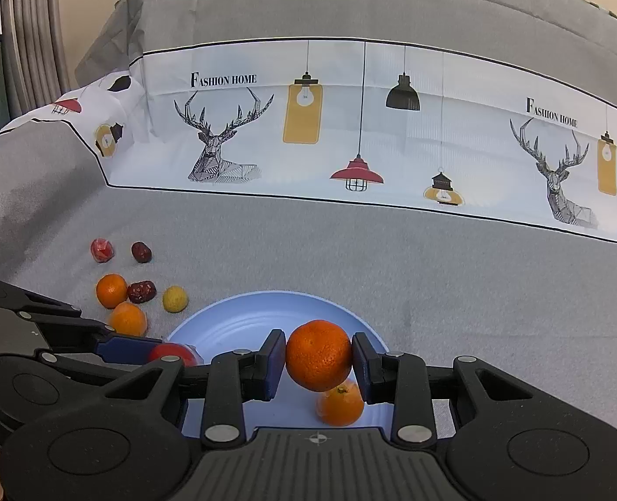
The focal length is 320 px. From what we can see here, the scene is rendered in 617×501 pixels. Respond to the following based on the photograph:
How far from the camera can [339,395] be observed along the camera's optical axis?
208 millimetres

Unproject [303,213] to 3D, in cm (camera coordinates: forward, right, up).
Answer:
(44.2, -0.6, 5.0)

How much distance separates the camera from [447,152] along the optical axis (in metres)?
0.49

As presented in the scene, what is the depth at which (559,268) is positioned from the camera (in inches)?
13.76

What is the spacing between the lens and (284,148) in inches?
20.86

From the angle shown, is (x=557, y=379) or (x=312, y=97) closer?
(x=557, y=379)

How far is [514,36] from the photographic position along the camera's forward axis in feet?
1.36

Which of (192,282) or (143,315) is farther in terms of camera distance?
(192,282)

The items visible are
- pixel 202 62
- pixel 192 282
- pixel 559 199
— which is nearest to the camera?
pixel 192 282

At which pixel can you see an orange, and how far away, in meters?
(319, 355), 0.132 meters

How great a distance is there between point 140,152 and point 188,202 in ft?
0.68

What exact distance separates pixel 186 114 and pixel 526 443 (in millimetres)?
654

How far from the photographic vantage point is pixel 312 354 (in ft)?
0.43

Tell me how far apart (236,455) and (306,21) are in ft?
2.00

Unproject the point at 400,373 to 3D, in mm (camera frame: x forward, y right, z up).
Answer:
(85, 26, -34)

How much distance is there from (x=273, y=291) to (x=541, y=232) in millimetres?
411

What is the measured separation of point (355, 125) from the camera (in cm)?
51.5

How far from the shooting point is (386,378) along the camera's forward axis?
95 mm
